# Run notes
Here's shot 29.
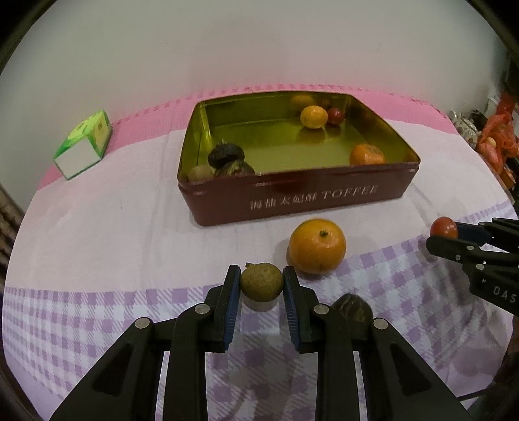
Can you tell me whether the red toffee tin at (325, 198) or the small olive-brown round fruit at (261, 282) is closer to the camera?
the small olive-brown round fruit

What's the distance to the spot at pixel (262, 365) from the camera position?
around 10.8 cm

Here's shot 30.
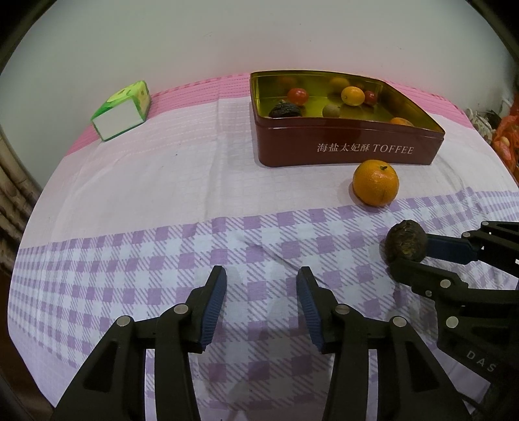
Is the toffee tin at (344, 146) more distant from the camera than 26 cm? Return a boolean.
false

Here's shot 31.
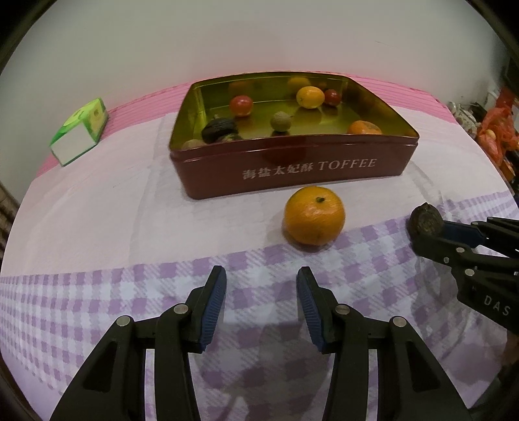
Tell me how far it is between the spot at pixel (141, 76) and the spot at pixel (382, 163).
around 48.3 cm

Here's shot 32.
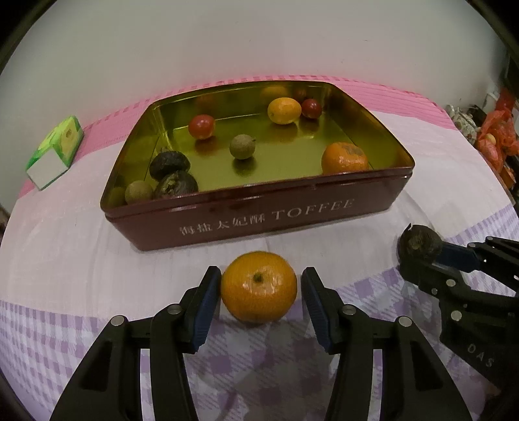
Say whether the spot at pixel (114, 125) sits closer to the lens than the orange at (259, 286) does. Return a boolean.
false

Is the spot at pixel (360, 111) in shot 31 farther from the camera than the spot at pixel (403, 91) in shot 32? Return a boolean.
false

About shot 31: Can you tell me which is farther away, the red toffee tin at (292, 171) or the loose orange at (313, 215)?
the red toffee tin

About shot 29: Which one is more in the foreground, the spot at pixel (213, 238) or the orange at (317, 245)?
the orange at (317, 245)

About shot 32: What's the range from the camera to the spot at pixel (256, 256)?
around 10.4 cm

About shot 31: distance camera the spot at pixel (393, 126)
around 17.7 cm

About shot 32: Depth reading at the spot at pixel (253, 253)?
around 10.7 cm

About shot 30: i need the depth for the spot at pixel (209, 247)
around 14.2 cm

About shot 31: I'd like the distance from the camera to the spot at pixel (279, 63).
around 34.8 cm

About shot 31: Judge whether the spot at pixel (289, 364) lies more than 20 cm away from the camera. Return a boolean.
false

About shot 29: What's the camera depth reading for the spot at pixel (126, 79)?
around 28.3 cm

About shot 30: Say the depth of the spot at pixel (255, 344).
around 10.3 cm

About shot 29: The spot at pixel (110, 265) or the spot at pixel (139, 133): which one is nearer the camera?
the spot at pixel (110, 265)

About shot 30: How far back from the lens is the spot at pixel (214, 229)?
around 15.1 cm

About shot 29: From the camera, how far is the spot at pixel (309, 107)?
around 24.1 cm

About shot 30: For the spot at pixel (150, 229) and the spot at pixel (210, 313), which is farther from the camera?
the spot at pixel (150, 229)

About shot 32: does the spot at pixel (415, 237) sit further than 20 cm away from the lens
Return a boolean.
false

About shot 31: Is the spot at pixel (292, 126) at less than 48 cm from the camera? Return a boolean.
true

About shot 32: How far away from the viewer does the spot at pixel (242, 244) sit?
around 14.0 cm

